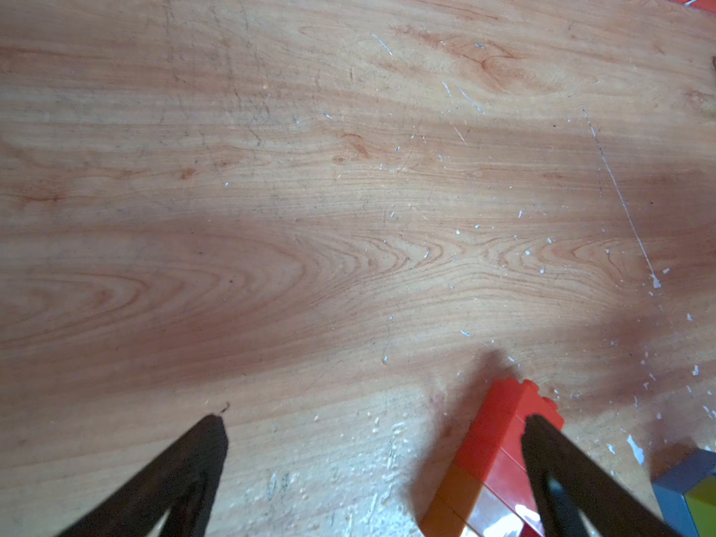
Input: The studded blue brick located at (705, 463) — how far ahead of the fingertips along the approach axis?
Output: 2.9 inches
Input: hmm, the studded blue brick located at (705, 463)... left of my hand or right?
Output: right
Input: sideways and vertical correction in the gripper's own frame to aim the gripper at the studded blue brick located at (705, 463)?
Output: right: 9.9 inches, down: 5.6 inches
